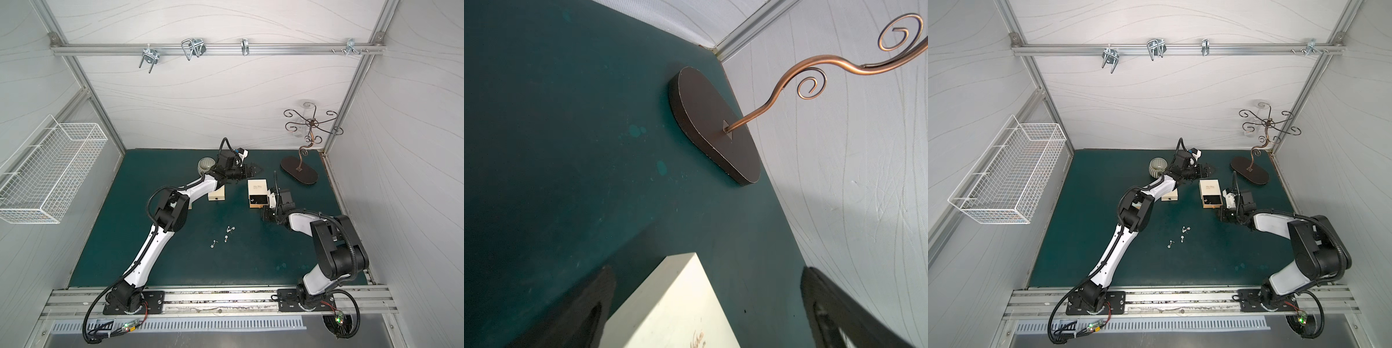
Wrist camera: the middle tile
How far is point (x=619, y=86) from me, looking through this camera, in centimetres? Approximately 19.0 cm
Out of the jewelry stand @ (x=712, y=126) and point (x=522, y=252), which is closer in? Point (x=522, y=252)
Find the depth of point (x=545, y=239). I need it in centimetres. Approximately 11.9 cm
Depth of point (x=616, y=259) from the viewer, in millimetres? Approximately 144 mm
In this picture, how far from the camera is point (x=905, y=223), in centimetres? Approximately 37.1 cm
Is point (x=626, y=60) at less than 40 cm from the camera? Yes
